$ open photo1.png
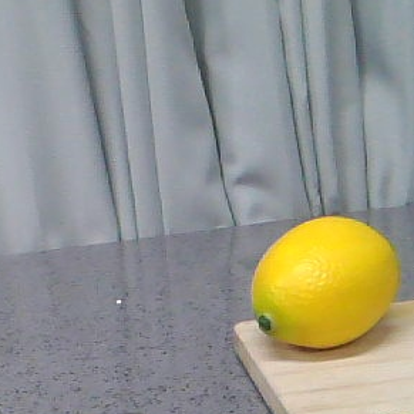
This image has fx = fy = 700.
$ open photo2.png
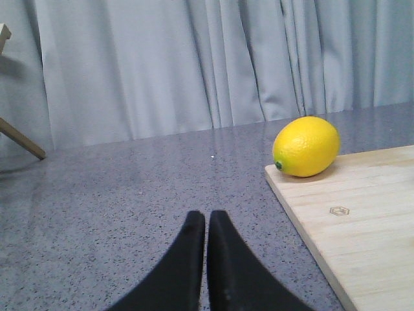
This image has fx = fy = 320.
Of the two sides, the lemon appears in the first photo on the right.
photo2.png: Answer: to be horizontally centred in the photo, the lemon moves left.
